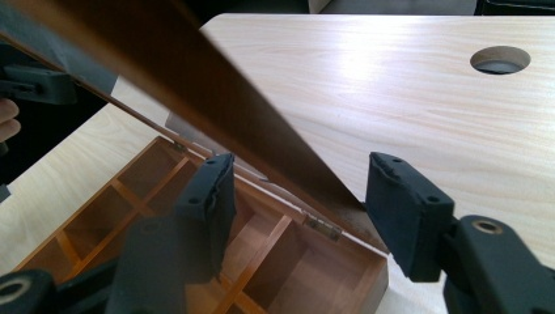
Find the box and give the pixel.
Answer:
[327,229]

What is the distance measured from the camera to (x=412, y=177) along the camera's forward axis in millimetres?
82

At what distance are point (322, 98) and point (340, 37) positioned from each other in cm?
13.6

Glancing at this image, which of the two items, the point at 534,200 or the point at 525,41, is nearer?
the point at 534,200

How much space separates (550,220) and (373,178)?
179 mm

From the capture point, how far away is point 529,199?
20.2 centimetres

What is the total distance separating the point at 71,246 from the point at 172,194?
3.86 inches

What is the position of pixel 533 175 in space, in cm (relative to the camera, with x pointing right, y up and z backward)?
(19.1, -1.4, -21.1)

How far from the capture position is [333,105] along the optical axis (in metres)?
0.329

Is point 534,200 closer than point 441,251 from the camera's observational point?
No

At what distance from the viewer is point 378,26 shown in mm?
405

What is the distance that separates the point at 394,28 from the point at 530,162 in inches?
9.95

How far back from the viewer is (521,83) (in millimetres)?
267

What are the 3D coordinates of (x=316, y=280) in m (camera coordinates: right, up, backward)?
(0.029, -0.093, -0.214)

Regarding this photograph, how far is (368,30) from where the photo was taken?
0.407m

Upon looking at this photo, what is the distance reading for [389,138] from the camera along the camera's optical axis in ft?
0.899

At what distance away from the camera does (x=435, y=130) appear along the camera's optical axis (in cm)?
26.3

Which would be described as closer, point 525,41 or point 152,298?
point 152,298
